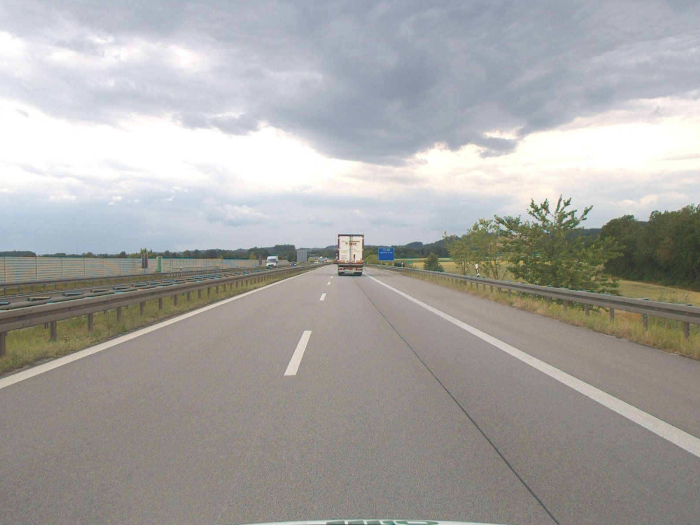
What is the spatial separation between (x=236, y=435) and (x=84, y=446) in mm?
1244

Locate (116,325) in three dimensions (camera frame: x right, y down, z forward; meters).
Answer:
(-5.29, 1.36, 15.97)

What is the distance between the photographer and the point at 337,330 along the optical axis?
1544cm

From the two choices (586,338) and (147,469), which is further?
(586,338)

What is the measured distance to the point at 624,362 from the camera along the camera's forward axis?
10975mm

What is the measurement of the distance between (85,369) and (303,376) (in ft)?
10.1

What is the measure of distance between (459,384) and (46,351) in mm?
6948

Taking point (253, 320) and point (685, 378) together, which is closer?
point (685, 378)

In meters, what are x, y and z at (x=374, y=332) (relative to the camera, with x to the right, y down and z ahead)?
(0.53, 1.42, 14.98)

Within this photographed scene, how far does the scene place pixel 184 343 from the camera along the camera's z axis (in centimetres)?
1284

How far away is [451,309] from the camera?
22.7 metres

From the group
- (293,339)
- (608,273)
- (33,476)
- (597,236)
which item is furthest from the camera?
(608,273)

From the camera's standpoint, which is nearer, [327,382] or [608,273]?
[327,382]

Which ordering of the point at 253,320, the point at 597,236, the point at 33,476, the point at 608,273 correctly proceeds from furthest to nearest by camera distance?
the point at 608,273
the point at 597,236
the point at 253,320
the point at 33,476

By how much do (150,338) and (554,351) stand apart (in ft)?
24.8

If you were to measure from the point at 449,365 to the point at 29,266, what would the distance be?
44.3 m

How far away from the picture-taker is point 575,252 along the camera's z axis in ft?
120

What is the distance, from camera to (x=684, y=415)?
7.19 meters

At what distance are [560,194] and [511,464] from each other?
113 ft

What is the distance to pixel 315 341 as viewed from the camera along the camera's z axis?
43.5 ft

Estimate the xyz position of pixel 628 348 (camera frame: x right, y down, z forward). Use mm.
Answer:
(4981, 1465, 12651)

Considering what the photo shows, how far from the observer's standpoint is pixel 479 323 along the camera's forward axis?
1761cm

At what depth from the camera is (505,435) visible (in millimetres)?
6275
